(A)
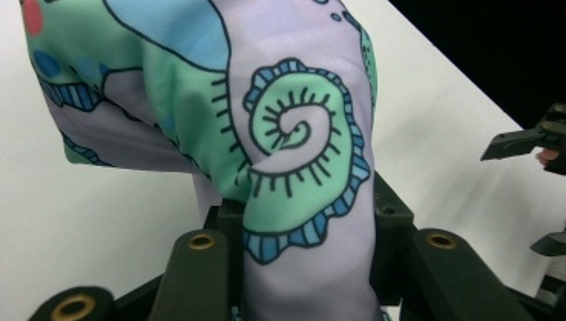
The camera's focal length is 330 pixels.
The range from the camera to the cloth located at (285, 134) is 7.5cm.
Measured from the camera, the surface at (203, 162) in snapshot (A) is 8.3cm away.
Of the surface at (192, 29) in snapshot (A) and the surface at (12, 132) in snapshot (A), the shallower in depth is the surface at (192, 29) in snapshot (A).
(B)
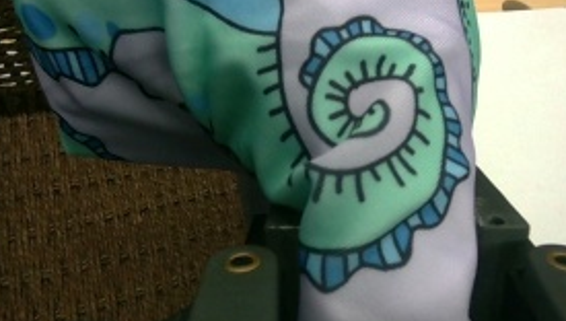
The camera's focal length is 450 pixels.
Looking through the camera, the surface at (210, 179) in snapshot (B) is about 31.7cm away.
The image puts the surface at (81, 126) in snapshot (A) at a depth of 8.9cm.
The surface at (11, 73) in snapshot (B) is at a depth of 31.2cm.
